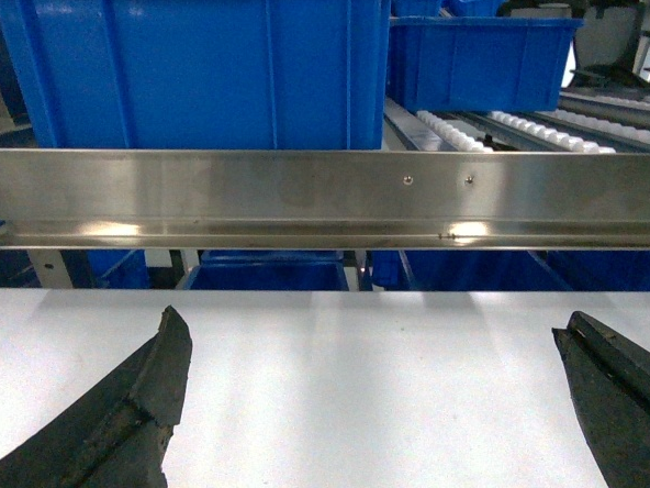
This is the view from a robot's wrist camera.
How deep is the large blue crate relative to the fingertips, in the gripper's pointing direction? about 32.5 cm
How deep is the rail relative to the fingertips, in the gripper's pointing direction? about 30.1 cm
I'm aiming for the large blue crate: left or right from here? left
